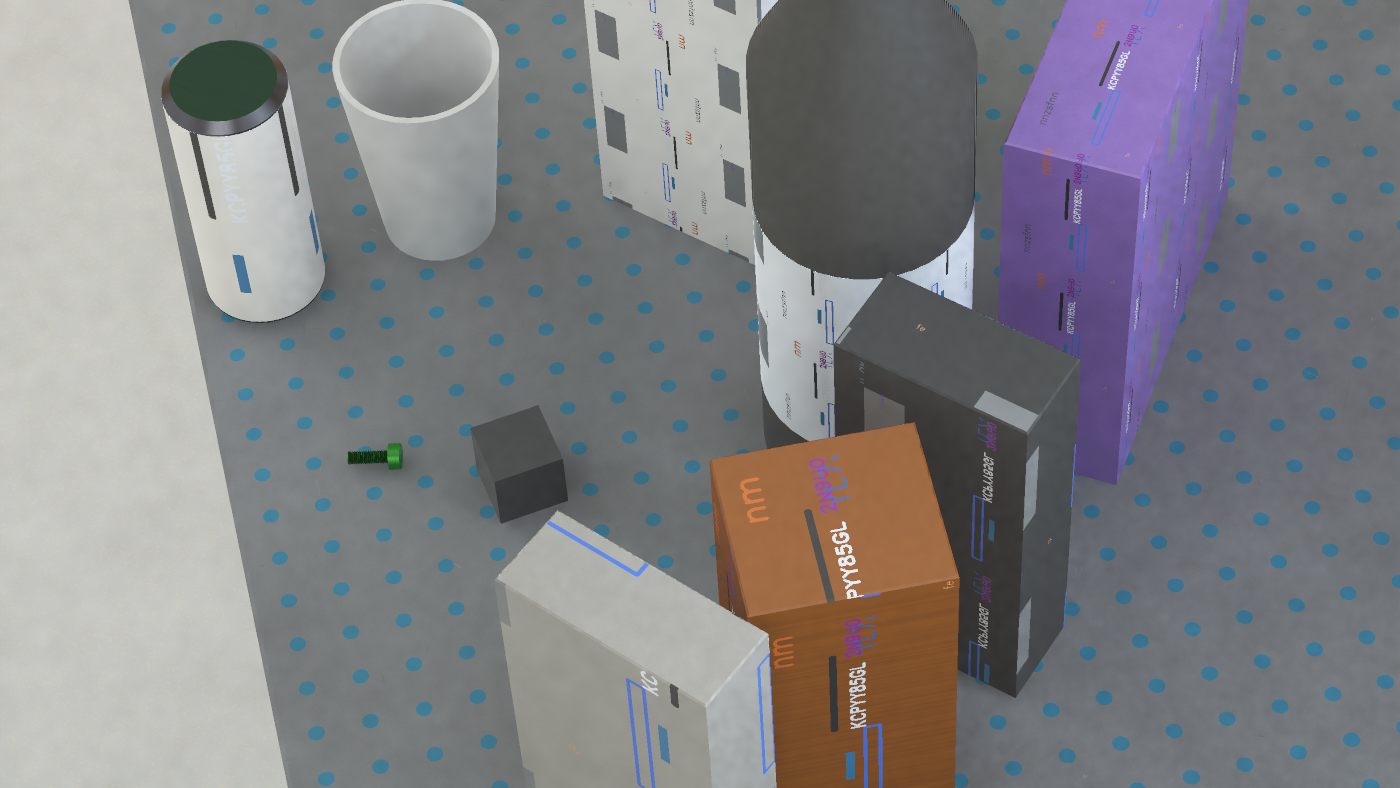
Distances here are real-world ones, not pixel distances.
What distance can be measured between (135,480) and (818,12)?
4.003 ft

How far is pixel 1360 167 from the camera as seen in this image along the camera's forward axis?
1.667 metres

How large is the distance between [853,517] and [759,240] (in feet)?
0.572

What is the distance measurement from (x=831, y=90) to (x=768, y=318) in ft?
0.503

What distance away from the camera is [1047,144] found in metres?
1.419

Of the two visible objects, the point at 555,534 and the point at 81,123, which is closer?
the point at 555,534

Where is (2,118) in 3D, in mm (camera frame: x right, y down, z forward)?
(-506, -200, 2693)

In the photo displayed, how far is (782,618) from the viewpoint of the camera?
131.6 centimetres

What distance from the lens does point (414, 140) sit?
1578 mm

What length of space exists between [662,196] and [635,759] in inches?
14.31

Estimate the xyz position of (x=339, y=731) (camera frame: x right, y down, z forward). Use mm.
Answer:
(-147, 137, 1511)

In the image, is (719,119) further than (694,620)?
Yes

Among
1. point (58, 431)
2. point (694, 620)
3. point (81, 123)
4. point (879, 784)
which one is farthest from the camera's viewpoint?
point (81, 123)

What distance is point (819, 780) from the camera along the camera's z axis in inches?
55.45

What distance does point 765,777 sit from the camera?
1.378 metres

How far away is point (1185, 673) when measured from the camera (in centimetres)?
151.0

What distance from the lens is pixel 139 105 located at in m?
2.695
